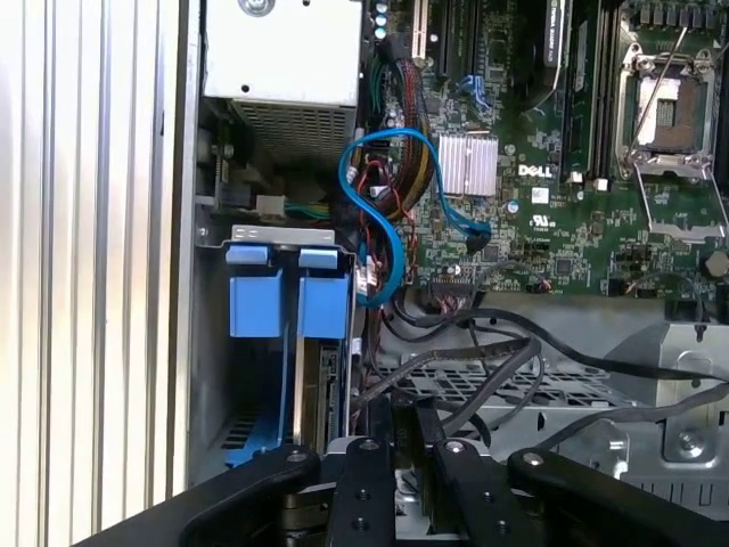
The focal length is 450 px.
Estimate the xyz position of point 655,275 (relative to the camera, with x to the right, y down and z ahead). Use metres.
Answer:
(0.226, -0.003, 0.346)

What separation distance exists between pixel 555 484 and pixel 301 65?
0.17 m

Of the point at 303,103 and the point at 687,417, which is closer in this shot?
the point at 303,103

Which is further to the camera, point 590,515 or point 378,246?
point 378,246

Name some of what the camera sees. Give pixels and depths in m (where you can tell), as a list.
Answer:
- motherboard [546,171]: 0.339 m
- disk [324,307]: 0.196 m
- blue cable [381,217]

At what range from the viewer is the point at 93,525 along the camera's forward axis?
1.119 ft

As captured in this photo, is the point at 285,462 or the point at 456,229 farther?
the point at 456,229

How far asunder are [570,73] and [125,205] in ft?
1.13

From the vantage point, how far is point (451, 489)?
93 mm

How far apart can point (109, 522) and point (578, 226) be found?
0.42 meters

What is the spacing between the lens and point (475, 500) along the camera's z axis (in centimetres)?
8.6

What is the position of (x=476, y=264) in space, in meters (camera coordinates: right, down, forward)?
(0.085, -0.011, 0.339)

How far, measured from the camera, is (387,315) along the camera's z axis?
34.0 centimetres

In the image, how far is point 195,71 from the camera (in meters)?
0.17

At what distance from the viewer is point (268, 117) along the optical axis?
0.667 feet

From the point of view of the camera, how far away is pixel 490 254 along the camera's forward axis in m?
0.34

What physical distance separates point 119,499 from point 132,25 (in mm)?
358

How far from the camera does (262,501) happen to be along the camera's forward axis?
0.10 m
